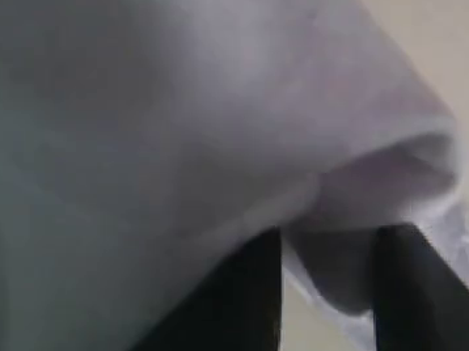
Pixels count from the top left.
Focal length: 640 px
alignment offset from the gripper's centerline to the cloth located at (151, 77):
3.1 centimeters left / 3.2 centimeters up
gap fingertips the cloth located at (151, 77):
4.6 centimeters
